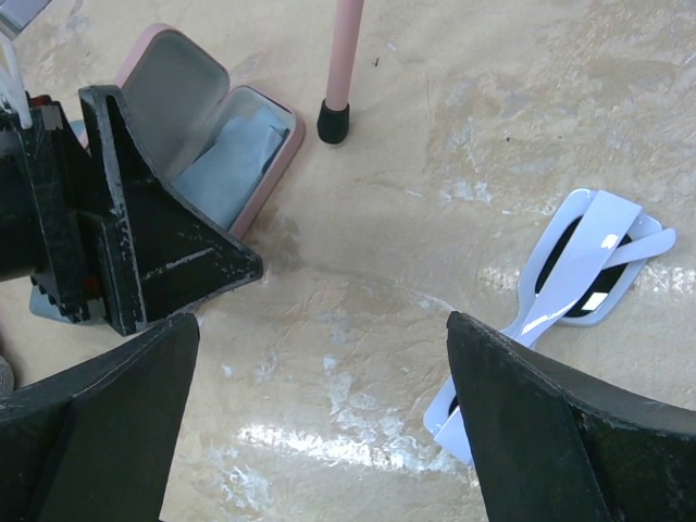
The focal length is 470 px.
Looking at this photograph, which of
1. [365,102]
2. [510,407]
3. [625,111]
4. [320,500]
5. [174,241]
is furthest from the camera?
[365,102]

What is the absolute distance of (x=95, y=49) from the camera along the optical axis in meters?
0.429

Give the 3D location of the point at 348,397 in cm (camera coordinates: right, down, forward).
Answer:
(0.0, 8.0, 27.6)

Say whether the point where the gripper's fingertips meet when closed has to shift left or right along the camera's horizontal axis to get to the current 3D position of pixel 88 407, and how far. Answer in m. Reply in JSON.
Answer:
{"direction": "left", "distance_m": 0.036}

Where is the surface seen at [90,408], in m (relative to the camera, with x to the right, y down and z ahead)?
(-0.046, 0.026, 0.080)

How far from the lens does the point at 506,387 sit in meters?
0.101

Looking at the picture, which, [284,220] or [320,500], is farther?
[284,220]

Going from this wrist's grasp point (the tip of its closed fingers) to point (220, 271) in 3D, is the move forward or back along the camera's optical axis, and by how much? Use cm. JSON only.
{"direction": "forward", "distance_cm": 8.7}

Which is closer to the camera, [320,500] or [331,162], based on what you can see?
[320,500]

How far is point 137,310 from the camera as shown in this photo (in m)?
0.194

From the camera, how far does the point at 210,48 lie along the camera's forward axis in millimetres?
368

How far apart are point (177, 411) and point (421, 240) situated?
180 millimetres

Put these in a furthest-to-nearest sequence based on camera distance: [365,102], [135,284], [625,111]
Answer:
[365,102] → [625,111] → [135,284]

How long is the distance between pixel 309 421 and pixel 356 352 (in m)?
0.052

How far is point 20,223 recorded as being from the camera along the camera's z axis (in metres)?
0.180

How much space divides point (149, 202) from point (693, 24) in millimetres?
271

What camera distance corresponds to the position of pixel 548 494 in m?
0.082

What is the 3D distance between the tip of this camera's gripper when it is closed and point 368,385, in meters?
0.134

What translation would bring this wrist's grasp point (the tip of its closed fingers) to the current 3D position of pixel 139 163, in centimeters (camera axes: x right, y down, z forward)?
(-7.6, -6.8, 4.2)

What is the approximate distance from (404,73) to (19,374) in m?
0.407

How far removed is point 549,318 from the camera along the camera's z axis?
215 mm

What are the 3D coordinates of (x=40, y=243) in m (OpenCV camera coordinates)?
(-0.126, -0.007, 0.186)

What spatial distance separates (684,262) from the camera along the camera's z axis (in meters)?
0.222

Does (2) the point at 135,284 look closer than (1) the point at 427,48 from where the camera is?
Yes

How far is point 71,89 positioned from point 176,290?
0.335 meters

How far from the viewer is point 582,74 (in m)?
0.254

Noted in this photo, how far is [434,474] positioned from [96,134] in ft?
0.747
